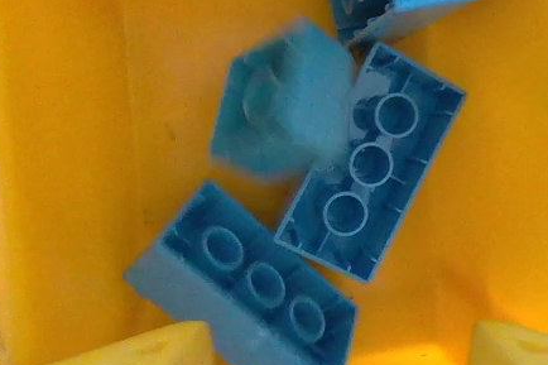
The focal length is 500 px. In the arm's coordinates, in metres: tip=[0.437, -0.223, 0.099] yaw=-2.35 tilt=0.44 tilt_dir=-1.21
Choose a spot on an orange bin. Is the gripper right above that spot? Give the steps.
Orange bin: at (42, 107)
Spot straight below the gripper: (308, 277)
Offset right in the picture ~ -0.054 m
Offset up in the picture ~ 0.046 m
Picture right, in the arm's axes = (cos(yaw), sin(yaw)) = (cos(-2.35), sin(-2.35)) = (-0.703, -0.711)
Picture up, in the arm's axes = (-sin(yaw), cos(yaw)) = (0.711, -0.703)
Move = offset right * picture right + offset up * picture up = -0.054 * (-0.703, -0.711) + 0.046 * (0.711, -0.703) = (0.071, 0.006) m
Goal = tip + move = (0.437, -0.223) + (0.071, 0.006) = (0.508, -0.217) m
Length of the move = sqrt(0.071**2 + 0.006**2) = 0.071 m
Lined up (within 0.02 m)? 0.071 >= 0.02, so no
